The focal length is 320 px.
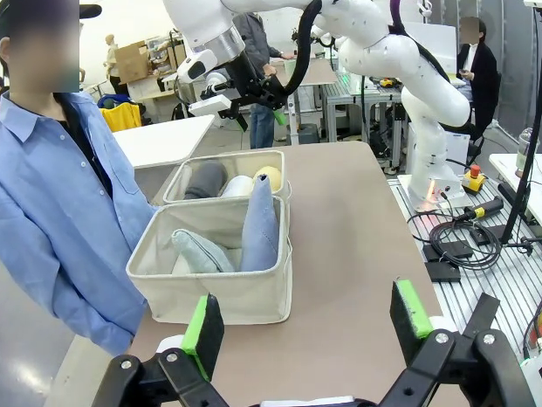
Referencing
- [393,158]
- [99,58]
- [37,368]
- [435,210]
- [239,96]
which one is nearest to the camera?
[239,96]

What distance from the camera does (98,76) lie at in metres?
4.024

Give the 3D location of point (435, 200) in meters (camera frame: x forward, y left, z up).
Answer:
(0.991, -0.565, 0.011)

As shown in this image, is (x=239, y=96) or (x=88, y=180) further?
(x=88, y=180)

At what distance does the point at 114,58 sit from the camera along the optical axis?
3.712 m

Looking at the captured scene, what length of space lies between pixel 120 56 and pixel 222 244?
3.955 m

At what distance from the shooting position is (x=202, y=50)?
0.465 metres

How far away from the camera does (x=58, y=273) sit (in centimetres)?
58.3

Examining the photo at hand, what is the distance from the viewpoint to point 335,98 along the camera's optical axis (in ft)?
8.178

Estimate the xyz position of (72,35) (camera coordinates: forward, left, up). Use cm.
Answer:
(42.5, 35.2, 29.8)

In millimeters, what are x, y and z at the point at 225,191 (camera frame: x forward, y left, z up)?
(821, 119, 31)

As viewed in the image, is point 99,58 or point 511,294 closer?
point 511,294

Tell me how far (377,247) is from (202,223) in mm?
400

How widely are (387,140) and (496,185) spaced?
1763 millimetres

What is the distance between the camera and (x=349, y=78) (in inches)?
114.81

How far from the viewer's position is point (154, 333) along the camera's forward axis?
55.7cm

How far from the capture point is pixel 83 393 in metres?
1.229

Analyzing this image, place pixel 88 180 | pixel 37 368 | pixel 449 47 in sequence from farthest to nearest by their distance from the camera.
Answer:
pixel 449 47 > pixel 37 368 > pixel 88 180

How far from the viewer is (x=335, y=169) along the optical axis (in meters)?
1.001

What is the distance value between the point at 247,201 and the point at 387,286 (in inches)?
13.34

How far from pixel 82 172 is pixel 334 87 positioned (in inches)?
101.76

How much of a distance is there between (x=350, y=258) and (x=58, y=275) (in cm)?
65.5

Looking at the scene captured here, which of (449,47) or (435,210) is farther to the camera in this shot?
(449,47)
